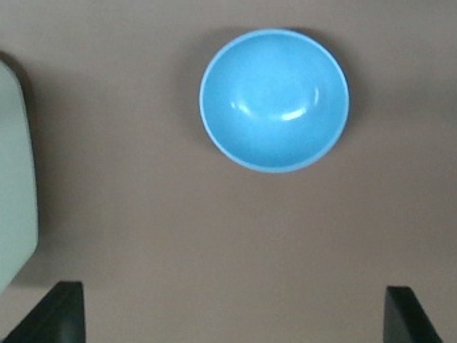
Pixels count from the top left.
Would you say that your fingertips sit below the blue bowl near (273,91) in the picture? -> yes
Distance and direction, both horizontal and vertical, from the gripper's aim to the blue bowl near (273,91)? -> 15 mm right, 60 mm up
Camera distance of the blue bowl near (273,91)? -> roughly 501 mm
